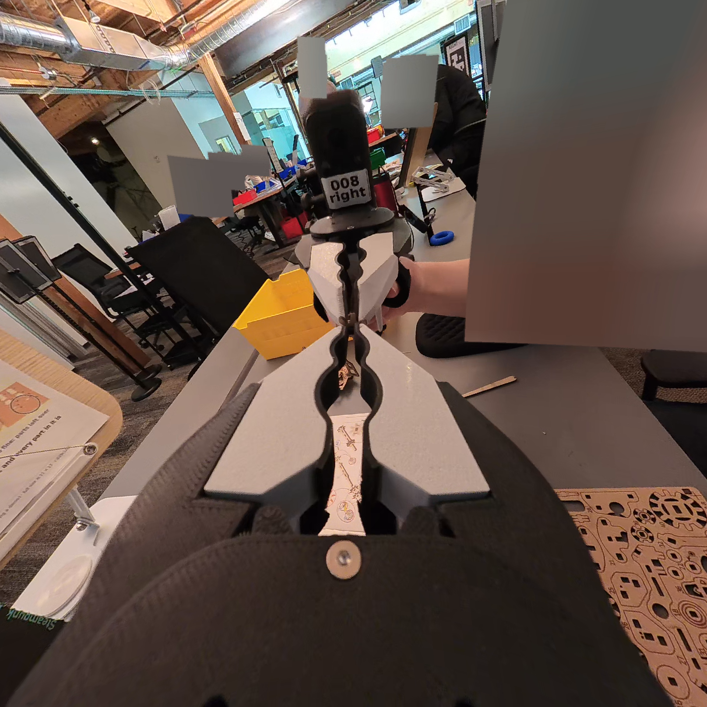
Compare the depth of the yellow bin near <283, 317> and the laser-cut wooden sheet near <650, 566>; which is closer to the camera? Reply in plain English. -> In the comparison between the yellow bin near <283, 317> and the laser-cut wooden sheet near <650, 566>, the closer to the camera is the laser-cut wooden sheet.
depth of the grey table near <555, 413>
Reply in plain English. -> In camera coordinates, the grey table near <555, 413> has a depth of 326 millimetres.
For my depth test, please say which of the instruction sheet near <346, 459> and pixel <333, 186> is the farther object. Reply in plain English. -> Comparing how far the instruction sheet near <346, 459> and pixel <333, 186> are from the camera, the farther is the instruction sheet near <346, 459>.
